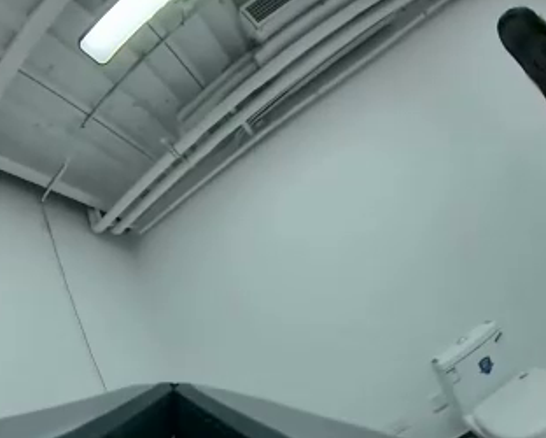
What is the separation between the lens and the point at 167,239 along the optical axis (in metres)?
2.08

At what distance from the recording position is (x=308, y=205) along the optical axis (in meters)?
1.86

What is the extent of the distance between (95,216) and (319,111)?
1947 millimetres

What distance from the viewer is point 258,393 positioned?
4.872 ft

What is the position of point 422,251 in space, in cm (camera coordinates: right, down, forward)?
(88.8, 16.5, 157.2)

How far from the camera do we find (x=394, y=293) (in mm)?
1533

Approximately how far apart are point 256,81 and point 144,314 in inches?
72.38

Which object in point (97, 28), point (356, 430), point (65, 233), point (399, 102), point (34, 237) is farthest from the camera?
point (399, 102)

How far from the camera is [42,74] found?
1.07 metres

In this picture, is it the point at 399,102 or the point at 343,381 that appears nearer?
the point at 343,381

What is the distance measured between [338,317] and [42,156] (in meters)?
2.23

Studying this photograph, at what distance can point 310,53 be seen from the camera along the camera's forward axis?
5.909ft

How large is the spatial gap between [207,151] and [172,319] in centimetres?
130.4

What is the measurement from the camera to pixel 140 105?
164.8 cm

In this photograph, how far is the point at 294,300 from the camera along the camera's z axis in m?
1.66

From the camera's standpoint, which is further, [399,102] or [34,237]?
[399,102]

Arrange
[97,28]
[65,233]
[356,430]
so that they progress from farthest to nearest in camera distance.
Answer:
[65,233] → [97,28] → [356,430]

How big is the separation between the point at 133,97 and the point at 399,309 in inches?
83.18

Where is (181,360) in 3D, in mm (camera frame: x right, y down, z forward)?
(-620, 1035, 1670)

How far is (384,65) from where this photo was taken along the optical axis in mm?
2058

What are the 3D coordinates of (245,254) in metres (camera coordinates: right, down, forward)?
(-0.183, 0.249, 1.851)

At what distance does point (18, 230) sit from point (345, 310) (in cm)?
203.9
